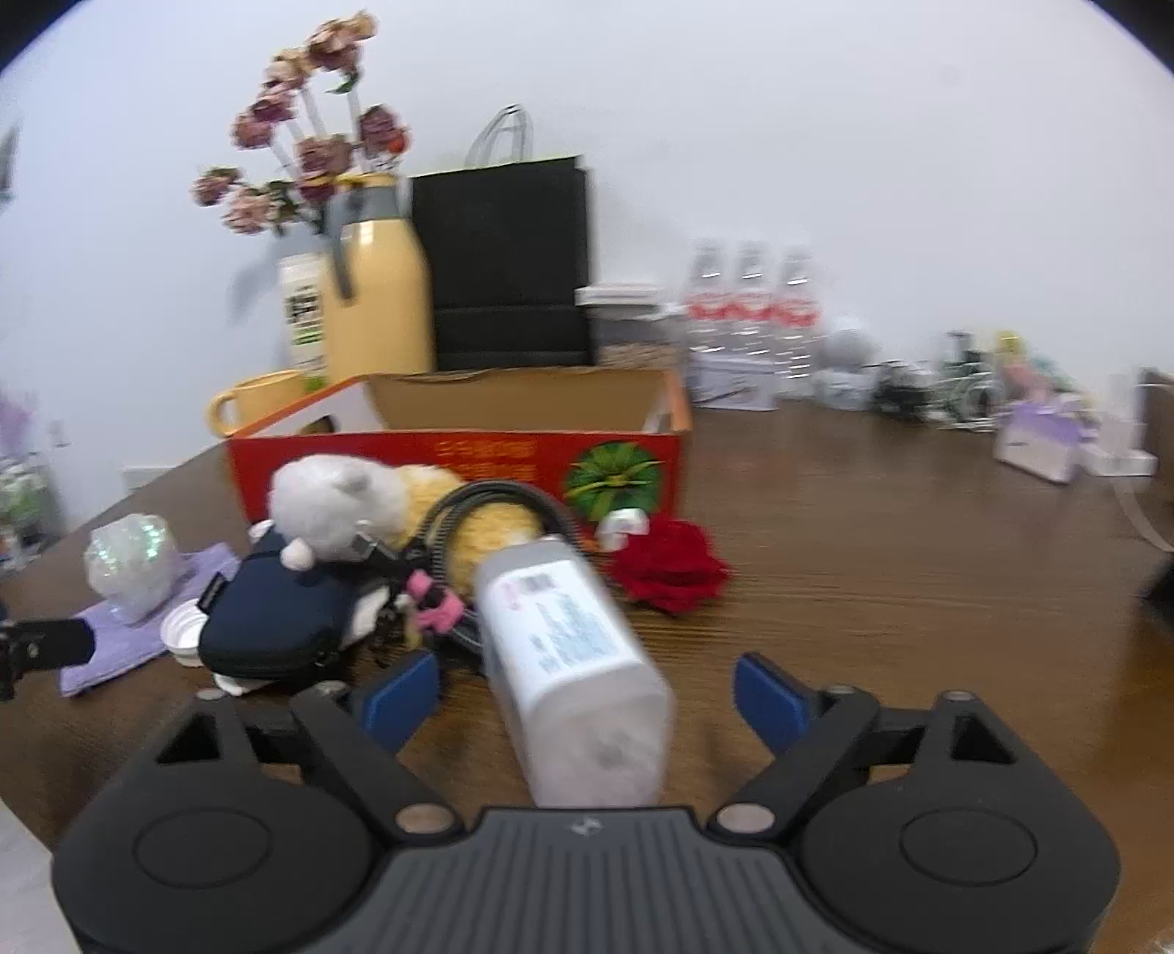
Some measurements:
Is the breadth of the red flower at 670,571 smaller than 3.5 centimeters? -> No
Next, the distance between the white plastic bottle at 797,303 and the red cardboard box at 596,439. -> Roughly 52.1 centimeters.
